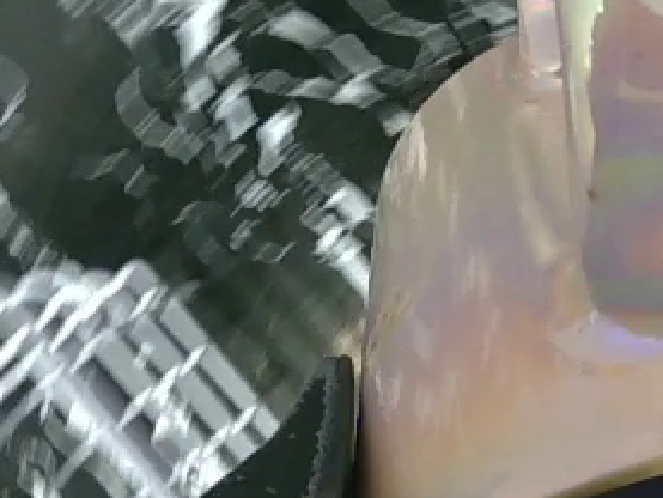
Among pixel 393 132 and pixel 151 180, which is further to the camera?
pixel 151 180

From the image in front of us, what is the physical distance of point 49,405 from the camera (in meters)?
0.422

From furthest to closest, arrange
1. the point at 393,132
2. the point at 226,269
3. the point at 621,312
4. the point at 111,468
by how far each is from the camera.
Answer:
the point at 111,468 > the point at 226,269 > the point at 393,132 > the point at 621,312

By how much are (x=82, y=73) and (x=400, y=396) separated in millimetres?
304

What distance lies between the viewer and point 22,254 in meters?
0.409

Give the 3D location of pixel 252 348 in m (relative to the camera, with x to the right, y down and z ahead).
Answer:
(-0.031, 0.041, 0.385)

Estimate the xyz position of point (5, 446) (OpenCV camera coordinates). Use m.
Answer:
(-0.147, 0.090, 0.434)

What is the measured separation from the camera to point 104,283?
15.73 inches

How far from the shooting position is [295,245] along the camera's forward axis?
37.0 centimetres

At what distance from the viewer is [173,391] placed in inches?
15.79

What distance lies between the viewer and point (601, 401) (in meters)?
0.089

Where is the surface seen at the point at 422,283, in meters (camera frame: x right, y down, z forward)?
(0.012, 0.005, 0.124)

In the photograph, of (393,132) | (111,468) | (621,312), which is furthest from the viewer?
(111,468)

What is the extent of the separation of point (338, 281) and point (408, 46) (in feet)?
0.306

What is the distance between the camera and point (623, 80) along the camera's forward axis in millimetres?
86

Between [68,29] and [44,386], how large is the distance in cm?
15.4

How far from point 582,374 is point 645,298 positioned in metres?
0.010

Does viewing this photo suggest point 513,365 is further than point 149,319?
No

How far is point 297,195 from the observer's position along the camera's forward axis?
0.365 m

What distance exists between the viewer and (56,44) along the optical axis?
383mm

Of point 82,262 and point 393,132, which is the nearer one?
point 393,132

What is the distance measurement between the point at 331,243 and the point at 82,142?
111mm

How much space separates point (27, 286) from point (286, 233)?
0.398 ft
